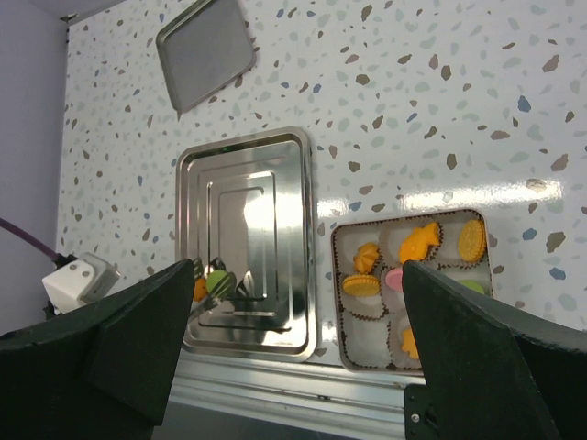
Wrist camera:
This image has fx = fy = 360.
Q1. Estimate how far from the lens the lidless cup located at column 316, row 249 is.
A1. I don't see any lidless cup in this image.

Q2. Do you have the green cookie in sight? True or false?
A2. True

